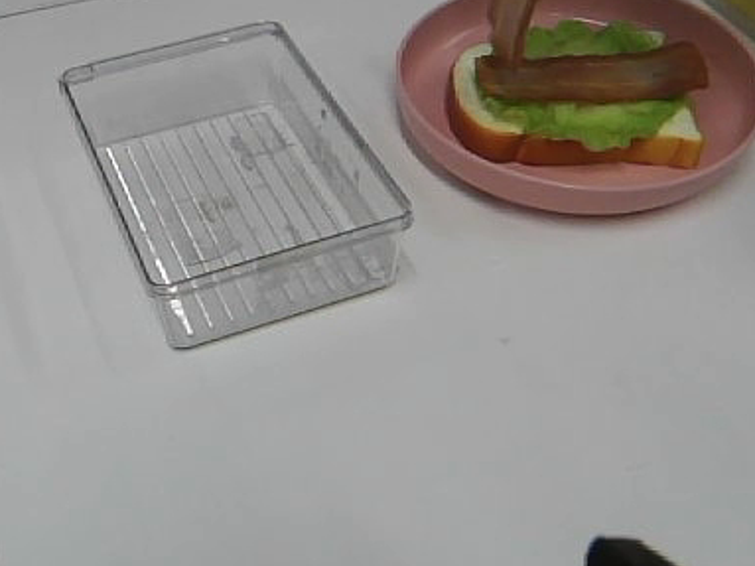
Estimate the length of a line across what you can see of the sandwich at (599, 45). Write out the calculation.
Real size ≈ 12.4 cm
Edges: (478, 44), (695, 47)
Apparent size = √((695 - 478)² + (47 - 44)²) = 217 px
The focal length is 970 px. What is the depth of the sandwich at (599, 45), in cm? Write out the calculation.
Distance from the camera = focal length × real size / apparent size = 970 × 12.4 / 217 = 55.4 cm
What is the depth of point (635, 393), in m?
0.450
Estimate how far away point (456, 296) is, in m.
0.495
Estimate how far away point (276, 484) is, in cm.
42.3
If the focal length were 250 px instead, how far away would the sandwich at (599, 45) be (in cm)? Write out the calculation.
Distance from the camera = focal length × real size / apparent size = 250 × 12.4 / 217 = 14.3 cm
